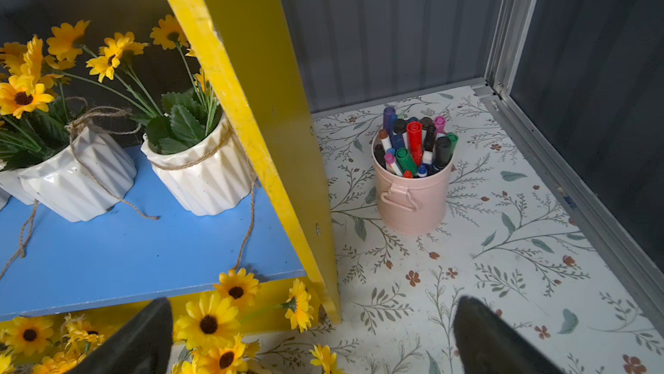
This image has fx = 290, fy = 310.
the white pot at pixel (58, 182) depth from viewpoint - 12 inches
the blue board at pixel (116, 259) offset from the gripper tips along pointing direction - 6 inches
the white pot at pixel (58, 182) sideways distance from gripper - 11 inches to the left
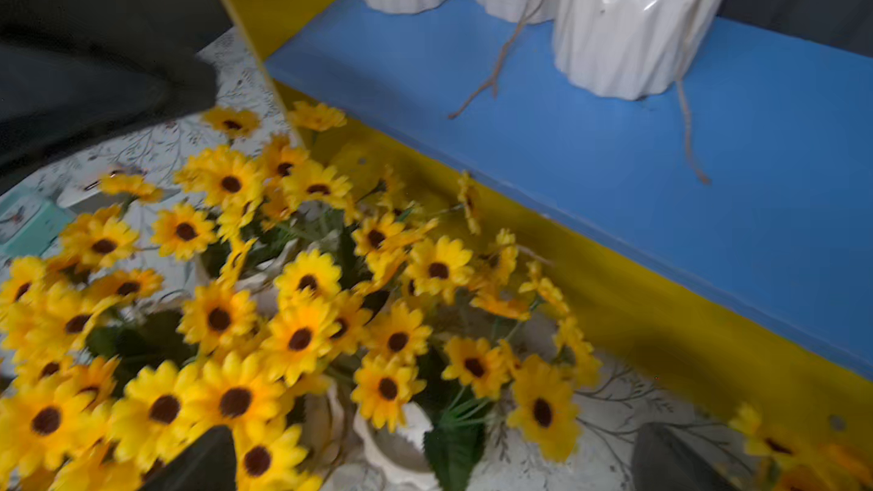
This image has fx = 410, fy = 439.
the blue board at pixel (863, 231) depth from viewpoint - 8 inches
the blue board at pixel (863, 231) sideways distance from gripper - 9 inches to the right
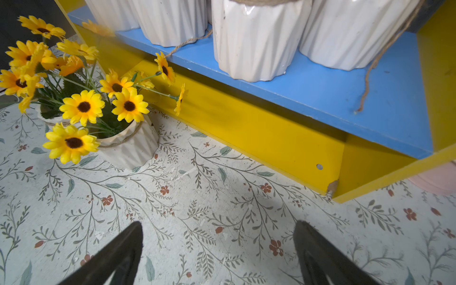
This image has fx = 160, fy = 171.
the blue board at pixel (315, 90) depth from viewpoint - 7 inches
the sunflower pot at pixel (173, 21) sideways distance from gripper - 2 inches to the left
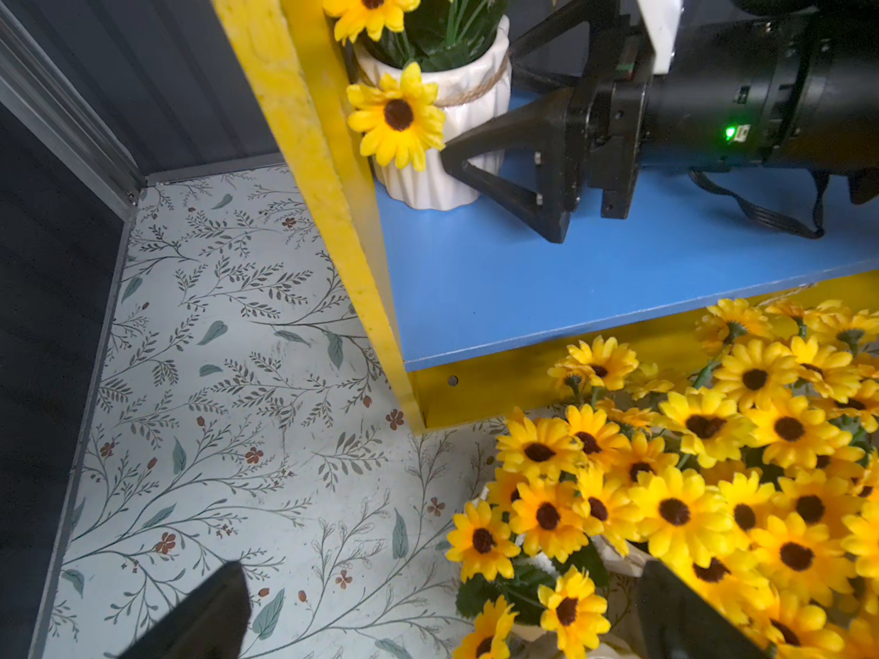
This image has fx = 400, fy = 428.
the white pot at pixel (426, 190) depth from viewpoint - 10 inches
